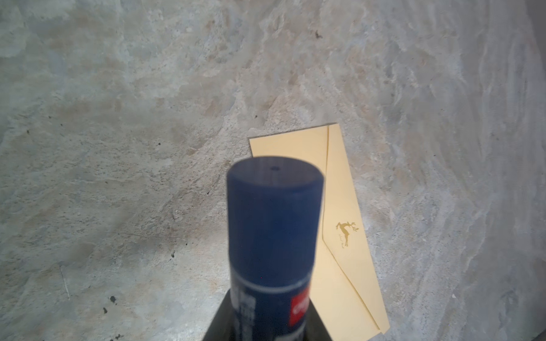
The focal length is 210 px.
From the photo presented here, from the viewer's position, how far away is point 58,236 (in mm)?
143

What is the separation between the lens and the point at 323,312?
0.20 m

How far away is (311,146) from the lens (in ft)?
0.74

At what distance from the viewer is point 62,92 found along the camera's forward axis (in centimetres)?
15.9

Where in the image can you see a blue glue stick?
[273,232]

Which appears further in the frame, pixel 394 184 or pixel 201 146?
pixel 394 184

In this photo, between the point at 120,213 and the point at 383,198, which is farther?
the point at 383,198

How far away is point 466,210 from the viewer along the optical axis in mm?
302

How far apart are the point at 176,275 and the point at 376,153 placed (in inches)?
9.95

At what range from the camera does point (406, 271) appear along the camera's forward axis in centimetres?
25.0

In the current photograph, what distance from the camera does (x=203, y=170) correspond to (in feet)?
0.61

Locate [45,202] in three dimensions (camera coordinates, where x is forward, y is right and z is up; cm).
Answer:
(14.4, -17.1, -2.2)

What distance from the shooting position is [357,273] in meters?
0.22

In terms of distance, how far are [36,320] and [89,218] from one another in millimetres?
71

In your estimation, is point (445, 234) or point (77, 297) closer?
point (77, 297)

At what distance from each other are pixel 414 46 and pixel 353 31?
10.7 cm

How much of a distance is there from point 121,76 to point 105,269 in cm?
15.2

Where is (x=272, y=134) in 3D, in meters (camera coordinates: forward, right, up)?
(0.217, -0.001, 0.035)
